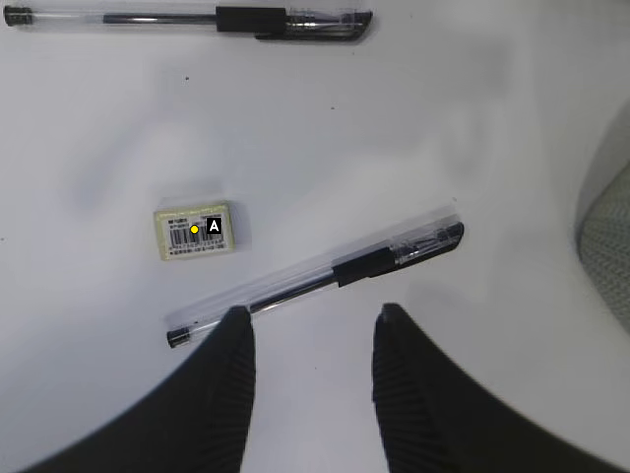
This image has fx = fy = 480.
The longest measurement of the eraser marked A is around 3.2 cm.
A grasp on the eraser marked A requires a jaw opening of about 2.2 cm.
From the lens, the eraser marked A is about 21.2 cm away.
